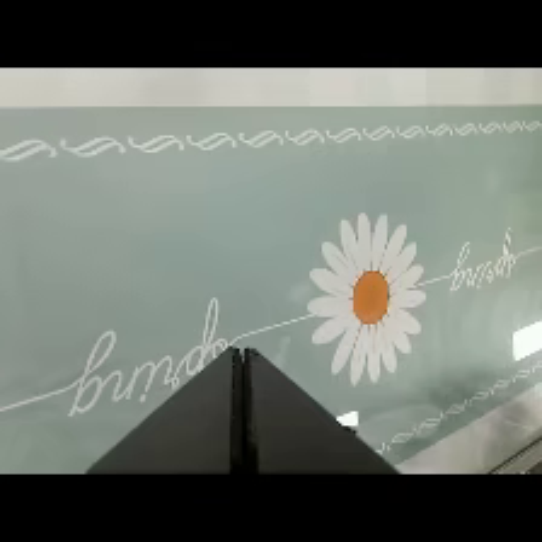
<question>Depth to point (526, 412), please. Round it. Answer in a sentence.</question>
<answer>From where the picture was taken, point (526, 412) is about 54 centimeters away.</answer>
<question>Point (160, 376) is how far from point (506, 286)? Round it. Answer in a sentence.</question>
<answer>The 3D distance between point (506, 286) and point (160, 376) comes to 34 centimeters.</answer>
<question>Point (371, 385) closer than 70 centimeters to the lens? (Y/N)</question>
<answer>Y</answer>
